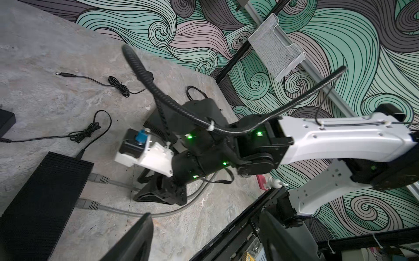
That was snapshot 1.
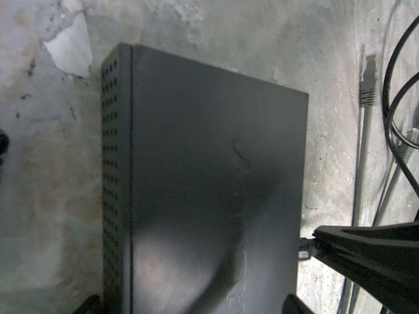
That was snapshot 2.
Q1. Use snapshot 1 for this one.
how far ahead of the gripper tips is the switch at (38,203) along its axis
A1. 0.086 meters

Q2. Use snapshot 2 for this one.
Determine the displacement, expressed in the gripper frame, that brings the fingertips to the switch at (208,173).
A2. Right 0.007 meters, up 0.047 meters and forward 0.018 meters

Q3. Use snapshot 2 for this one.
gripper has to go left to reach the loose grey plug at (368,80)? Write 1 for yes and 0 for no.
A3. 0

